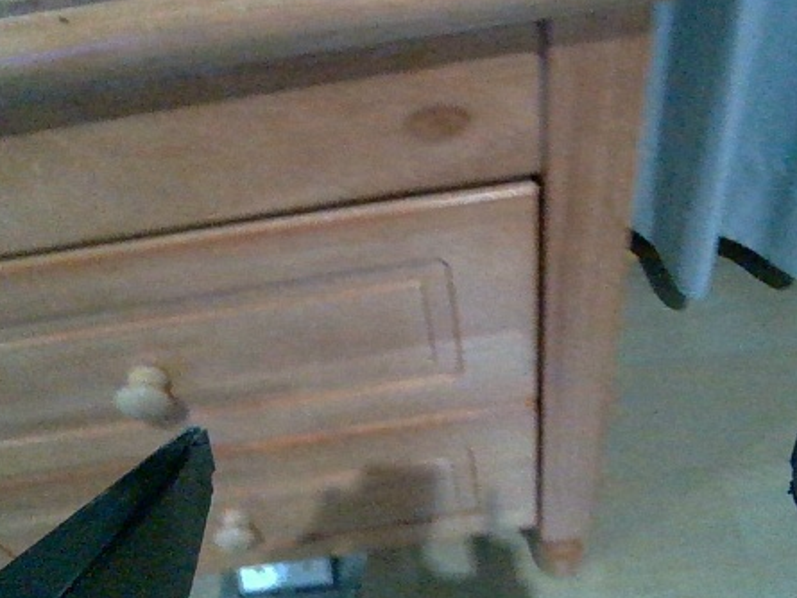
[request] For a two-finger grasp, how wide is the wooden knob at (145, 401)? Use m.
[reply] 0.026 m
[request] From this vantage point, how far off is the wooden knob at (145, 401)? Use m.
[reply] 0.352 m
